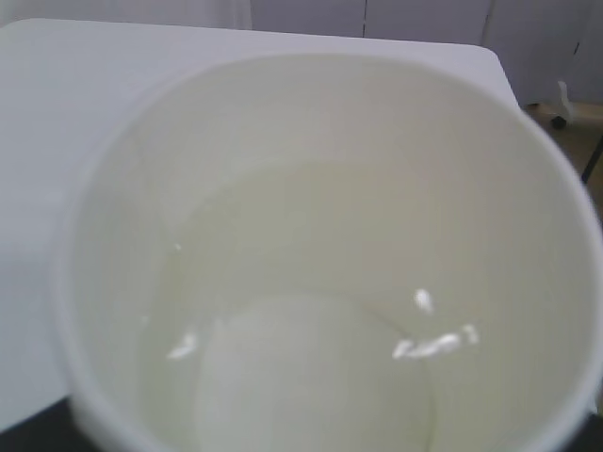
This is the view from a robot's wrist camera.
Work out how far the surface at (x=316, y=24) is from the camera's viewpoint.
171.5 cm
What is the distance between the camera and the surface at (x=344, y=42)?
56.1 cm
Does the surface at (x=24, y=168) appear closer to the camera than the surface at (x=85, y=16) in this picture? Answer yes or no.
yes
